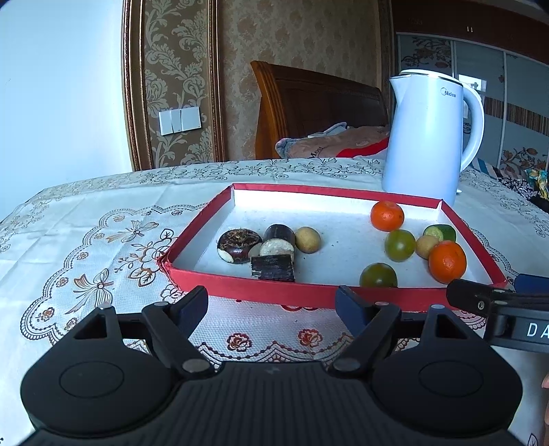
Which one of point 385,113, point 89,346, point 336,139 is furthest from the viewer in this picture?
point 385,113

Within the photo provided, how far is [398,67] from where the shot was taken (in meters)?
2.773

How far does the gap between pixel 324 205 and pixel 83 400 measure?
34.3 centimetres

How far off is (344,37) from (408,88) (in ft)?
6.033

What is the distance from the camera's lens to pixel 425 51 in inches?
93.97

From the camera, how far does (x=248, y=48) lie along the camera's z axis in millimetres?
1022

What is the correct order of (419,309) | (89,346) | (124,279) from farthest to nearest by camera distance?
(124,279) > (419,309) > (89,346)

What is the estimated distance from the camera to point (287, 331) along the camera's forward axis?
0.608ft

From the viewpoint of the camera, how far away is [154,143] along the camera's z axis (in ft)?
2.704

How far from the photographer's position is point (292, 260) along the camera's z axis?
0.218m

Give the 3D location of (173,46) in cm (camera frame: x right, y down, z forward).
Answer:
(-36.4, -67.2, 72.0)

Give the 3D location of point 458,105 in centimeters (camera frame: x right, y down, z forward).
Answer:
(30.7, -20.3, 30.5)

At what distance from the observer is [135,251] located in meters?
0.277

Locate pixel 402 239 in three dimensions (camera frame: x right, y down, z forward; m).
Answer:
(0.133, 0.012, 0.239)

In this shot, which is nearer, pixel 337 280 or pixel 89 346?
pixel 89 346

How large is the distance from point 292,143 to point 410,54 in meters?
3.053

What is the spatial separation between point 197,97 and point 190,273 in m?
0.912

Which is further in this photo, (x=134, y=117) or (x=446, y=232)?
(x=134, y=117)

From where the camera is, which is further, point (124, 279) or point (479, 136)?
point (479, 136)

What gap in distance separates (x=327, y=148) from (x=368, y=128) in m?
0.807

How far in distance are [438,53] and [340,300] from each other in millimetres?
3881

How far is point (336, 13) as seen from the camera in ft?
4.616

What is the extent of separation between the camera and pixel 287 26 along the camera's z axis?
1.139m
